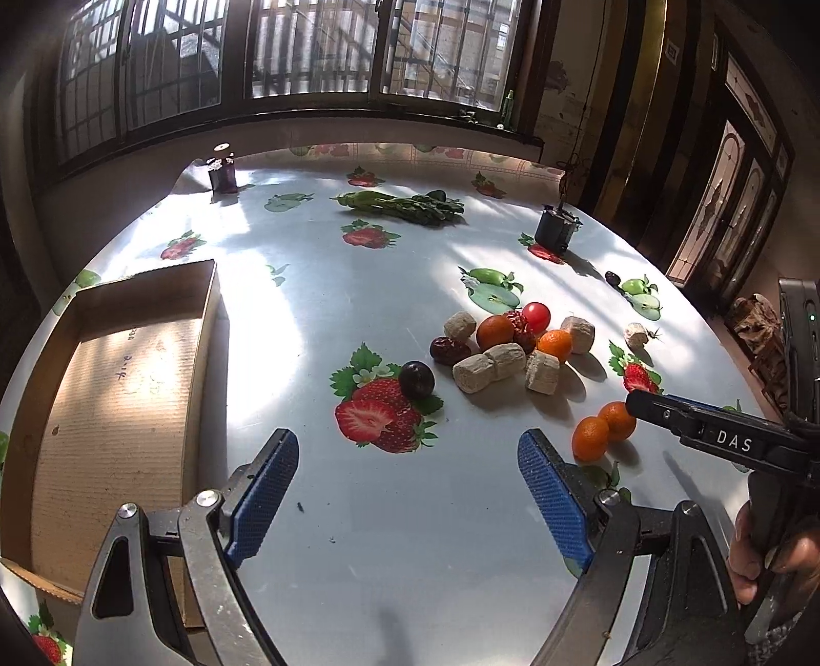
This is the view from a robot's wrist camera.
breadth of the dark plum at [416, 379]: 2.5 cm
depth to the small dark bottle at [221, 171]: 47.5 cm
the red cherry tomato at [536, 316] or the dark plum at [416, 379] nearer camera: the dark plum
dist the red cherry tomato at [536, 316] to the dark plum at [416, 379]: 14.1 cm
